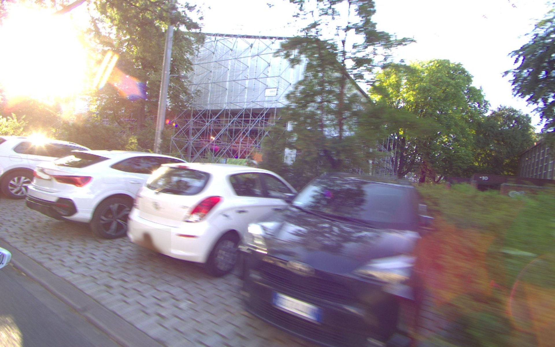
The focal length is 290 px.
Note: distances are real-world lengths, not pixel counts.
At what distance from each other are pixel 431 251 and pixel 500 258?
203cm

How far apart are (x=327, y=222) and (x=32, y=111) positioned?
5423 cm

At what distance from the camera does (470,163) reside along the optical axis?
46067 mm

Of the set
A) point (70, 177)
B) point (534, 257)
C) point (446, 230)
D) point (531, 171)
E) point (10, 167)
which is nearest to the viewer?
point (534, 257)

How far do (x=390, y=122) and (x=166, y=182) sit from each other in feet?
15.6

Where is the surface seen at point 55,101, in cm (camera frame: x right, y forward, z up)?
(-4642, 5931, 1605)

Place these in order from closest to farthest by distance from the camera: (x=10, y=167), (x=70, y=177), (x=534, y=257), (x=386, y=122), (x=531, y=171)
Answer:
1. (x=534, y=257)
2. (x=70, y=177)
3. (x=386, y=122)
4. (x=10, y=167)
5. (x=531, y=171)

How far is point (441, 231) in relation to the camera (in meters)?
5.63

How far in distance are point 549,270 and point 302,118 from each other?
223 inches

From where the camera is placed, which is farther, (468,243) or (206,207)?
(468,243)

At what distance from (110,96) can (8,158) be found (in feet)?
62.3

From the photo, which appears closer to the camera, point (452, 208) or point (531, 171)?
point (452, 208)

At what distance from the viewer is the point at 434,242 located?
5.02 meters

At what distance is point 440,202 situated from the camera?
5.52 meters

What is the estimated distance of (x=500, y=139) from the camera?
40.4 meters

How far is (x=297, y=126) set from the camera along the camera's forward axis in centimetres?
749

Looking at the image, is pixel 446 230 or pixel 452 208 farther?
pixel 452 208

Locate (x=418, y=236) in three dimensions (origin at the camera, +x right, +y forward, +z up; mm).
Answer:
(1340, 2738, -513)

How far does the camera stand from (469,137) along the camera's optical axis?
38.6 meters

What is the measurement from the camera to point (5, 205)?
698 cm

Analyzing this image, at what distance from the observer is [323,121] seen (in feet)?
25.3

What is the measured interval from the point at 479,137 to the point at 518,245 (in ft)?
154

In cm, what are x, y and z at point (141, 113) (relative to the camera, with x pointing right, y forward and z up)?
(-1409, 2932, 672)
